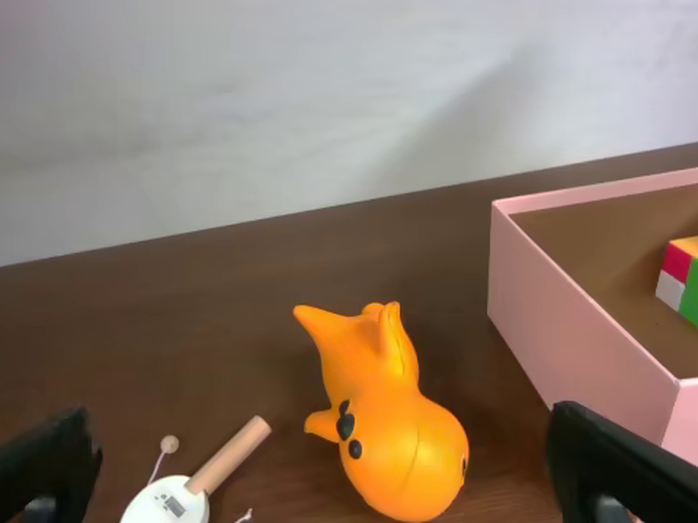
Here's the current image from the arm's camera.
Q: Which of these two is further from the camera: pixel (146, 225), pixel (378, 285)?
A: pixel (146, 225)
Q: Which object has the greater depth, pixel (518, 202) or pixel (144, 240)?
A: pixel (144, 240)
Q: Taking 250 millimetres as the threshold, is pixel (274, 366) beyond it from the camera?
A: yes
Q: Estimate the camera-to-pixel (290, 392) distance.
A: ~341 millimetres
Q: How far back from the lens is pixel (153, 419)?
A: ~333 millimetres
